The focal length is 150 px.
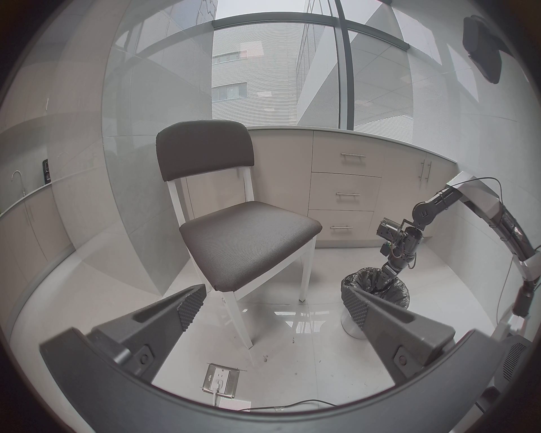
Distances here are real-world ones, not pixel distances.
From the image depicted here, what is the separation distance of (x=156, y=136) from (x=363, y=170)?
0.981 m

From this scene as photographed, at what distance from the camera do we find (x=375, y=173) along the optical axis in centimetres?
73.3

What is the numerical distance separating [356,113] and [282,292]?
145.1 centimetres

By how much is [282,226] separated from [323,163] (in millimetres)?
503

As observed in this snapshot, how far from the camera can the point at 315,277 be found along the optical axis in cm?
80.0

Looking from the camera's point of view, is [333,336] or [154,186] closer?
[333,336]

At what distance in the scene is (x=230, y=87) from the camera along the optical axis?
999 mm

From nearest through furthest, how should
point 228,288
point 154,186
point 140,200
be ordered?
point 228,288
point 140,200
point 154,186

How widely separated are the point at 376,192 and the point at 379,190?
0.072 feet

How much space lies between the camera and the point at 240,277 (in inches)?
10.67

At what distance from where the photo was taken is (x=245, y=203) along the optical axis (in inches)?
25.57

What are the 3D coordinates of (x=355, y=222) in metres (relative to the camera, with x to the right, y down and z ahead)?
(0.557, 0.041, 0.881)

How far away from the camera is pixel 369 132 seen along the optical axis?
1023 millimetres

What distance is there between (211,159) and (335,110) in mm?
1168

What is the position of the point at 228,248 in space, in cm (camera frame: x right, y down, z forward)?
(-10.1, 7.9, 34.4)

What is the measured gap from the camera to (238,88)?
1.003 meters

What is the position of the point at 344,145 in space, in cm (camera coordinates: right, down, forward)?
(39.7, -38.0, 68.8)

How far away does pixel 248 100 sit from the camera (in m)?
1.046

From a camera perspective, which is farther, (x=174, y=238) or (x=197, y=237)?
(x=174, y=238)

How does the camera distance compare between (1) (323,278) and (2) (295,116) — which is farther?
(2) (295,116)

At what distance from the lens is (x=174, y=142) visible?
397 millimetres

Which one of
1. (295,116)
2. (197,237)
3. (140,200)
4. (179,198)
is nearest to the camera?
(197,237)

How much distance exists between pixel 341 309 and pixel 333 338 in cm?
16.5
